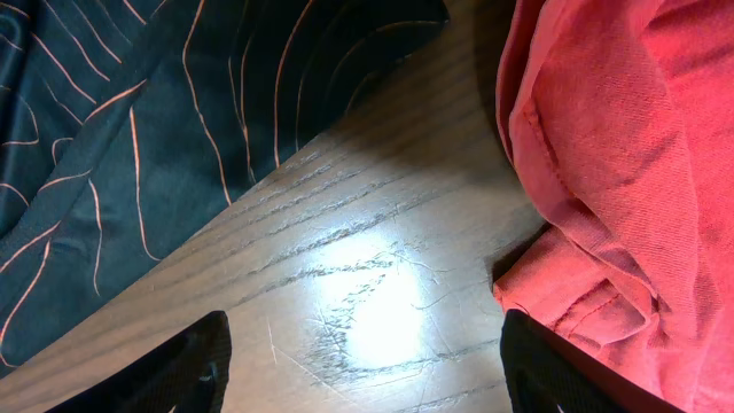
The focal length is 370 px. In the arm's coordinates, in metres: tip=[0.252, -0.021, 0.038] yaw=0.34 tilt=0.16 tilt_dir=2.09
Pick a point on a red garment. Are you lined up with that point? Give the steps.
Red garment: at (615, 80)
Going straight down, the gripper lands at: (368, 255)
Error right in the picture ~ 0.072 m
Error up in the picture ~ 0.066 m
Picture right, in the arm's axes = (cos(yaw), sin(yaw)) = (cos(0.34), sin(0.34)) = (0.943, 0.333)
Picture up, in the arm's axes = (-sin(yaw), cos(yaw)) = (-0.333, 0.943)
Move = error right * picture right + error up * picture up = 0.072 * (0.943, 0.333) + 0.066 * (-0.333, 0.943) = (0.046, 0.086) m
Goal = tip + move = (0.252, -0.021) + (0.046, 0.086) = (0.298, 0.065) m
Length of the move = sqrt(0.046**2 + 0.086**2) = 0.098 m
Lined up (within 0.02 m)? 0.098 >= 0.02, so no
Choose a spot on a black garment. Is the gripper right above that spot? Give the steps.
Black garment: at (169, 95)
Going straight down, the gripper lands at: (368, 255)
Error right in the picture ~ -0.066 m
Error up in the picture ~ 0.060 m
Picture right, in the arm's axes = (cos(yaw), sin(yaw)) = (cos(0.34), sin(0.34)) = (0.943, 0.333)
Picture up, in the arm's axes = (-sin(yaw), cos(yaw)) = (-0.333, 0.943)
Move = error right * picture right + error up * picture up = -0.066 * (0.943, 0.333) + 0.060 * (-0.333, 0.943) = (-0.082, 0.035) m
Goal = tip + move = (0.252, -0.021) + (-0.082, 0.035) = (0.170, 0.014) m
Length of the move = sqrt((-0.082)**2 + 0.035**2) = 0.089 m
Lined up (within 0.02 m)? 0.089 >= 0.02, so no
